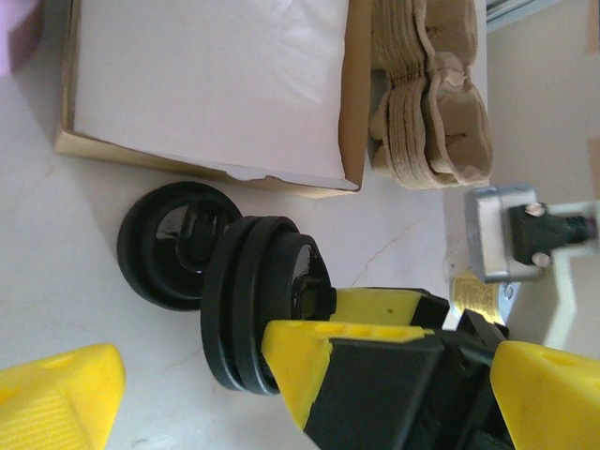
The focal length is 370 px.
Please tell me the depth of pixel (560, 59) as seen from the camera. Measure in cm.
53.9 centimeters
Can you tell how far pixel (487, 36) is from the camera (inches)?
24.4 inches
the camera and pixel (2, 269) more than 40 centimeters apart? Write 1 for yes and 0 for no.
0
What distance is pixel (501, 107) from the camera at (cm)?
60.2 centimeters
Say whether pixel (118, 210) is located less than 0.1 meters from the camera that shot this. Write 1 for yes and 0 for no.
0
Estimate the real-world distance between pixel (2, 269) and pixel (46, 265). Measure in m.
0.021 meters
